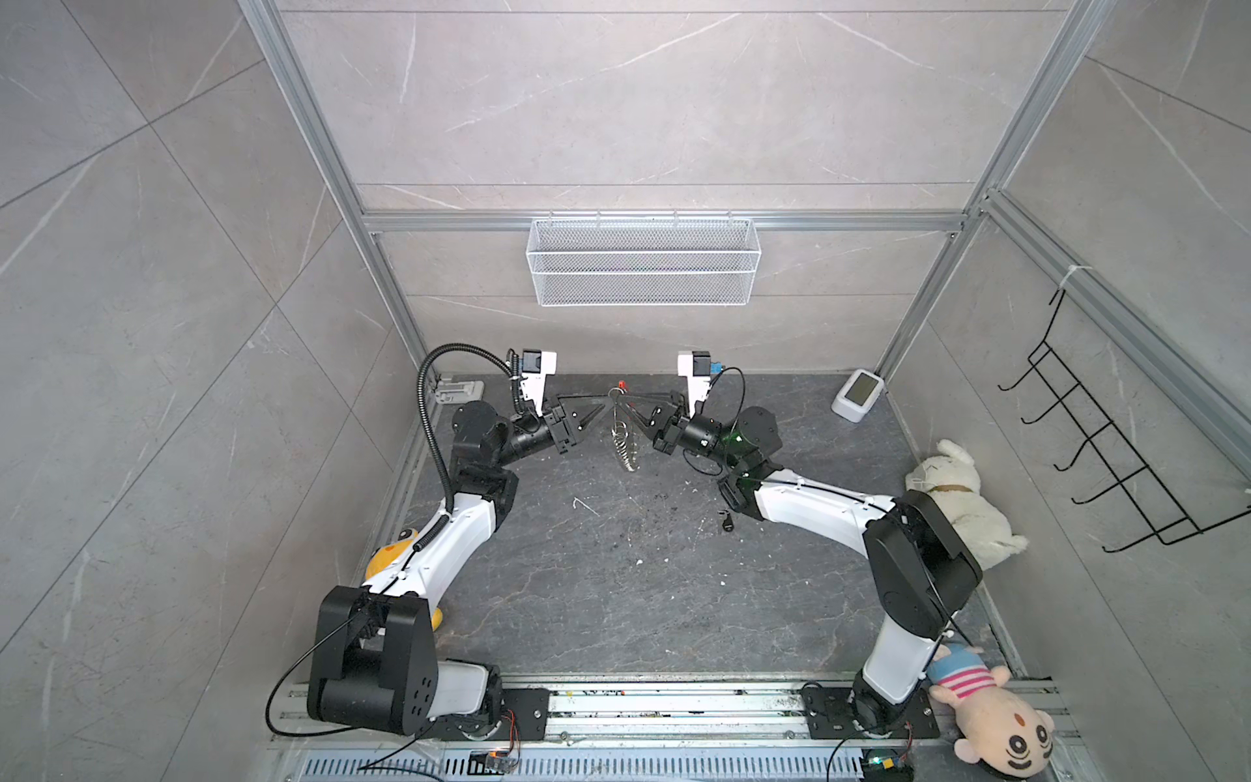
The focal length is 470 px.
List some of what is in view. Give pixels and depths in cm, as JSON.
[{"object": "white digital timer device", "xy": [853, 401], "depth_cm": 113.0}, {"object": "small silver metal pin", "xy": [576, 499], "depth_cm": 100.2}, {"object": "white wire mesh basket", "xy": [567, 267], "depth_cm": 96.3}]
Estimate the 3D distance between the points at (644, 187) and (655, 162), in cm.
4.9
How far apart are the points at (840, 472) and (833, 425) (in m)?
0.127
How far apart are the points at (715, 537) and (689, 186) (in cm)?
68.1
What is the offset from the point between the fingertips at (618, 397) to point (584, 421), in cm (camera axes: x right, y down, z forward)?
-5.1, 3.6, 1.9
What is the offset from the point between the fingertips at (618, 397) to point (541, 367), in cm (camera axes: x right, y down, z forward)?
-10.4, -4.0, -4.2
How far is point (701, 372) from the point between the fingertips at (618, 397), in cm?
12.7
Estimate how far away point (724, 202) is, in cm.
92.8
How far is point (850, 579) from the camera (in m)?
0.897
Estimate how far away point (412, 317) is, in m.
1.128
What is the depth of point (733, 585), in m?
0.887
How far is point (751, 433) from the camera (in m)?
0.625
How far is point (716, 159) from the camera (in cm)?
85.9
